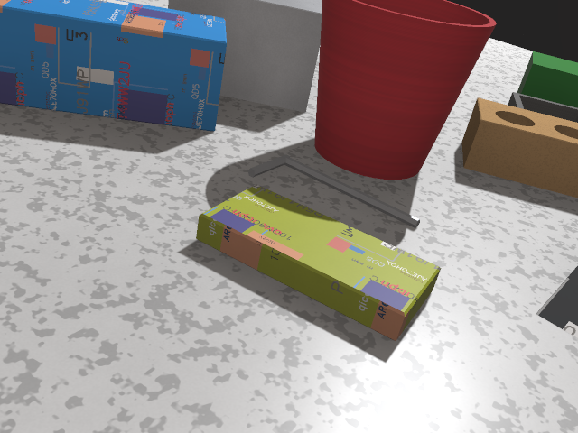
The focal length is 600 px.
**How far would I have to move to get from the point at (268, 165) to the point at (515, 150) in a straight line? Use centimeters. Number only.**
13.9

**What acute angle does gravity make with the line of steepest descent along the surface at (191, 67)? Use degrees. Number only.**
0

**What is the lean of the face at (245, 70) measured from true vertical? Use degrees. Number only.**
0

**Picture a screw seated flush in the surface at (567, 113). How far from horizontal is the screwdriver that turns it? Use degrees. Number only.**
1

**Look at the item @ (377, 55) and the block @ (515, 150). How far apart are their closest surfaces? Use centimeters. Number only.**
2.2

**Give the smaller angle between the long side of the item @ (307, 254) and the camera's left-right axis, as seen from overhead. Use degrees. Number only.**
31

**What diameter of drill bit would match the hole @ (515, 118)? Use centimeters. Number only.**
2.2

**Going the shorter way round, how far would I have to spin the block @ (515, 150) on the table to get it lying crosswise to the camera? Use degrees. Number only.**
13

